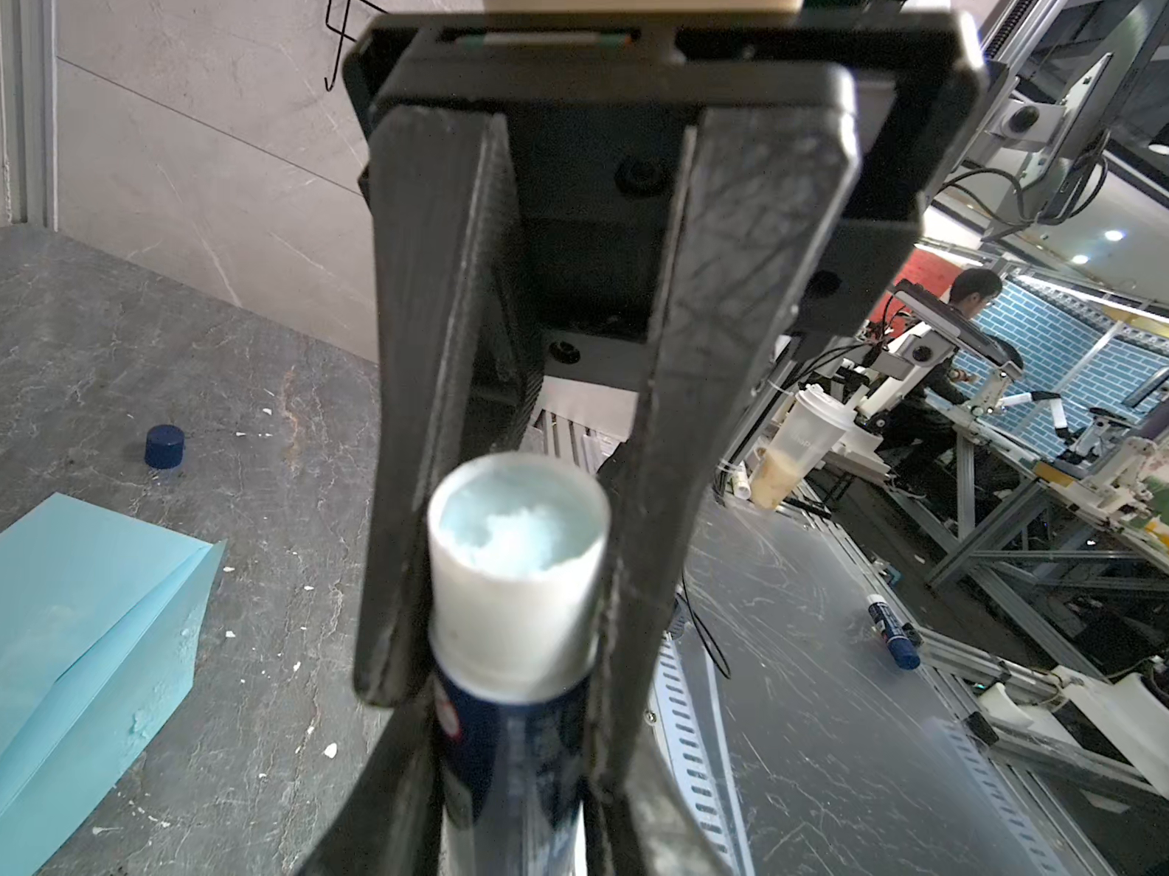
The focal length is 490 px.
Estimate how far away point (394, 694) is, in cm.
6.3
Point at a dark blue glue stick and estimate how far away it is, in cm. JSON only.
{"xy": [884, 622], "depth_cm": 65.0}
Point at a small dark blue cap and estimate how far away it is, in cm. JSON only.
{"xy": [167, 438], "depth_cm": 40.0}
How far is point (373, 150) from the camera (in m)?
0.071
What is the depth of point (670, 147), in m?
0.069
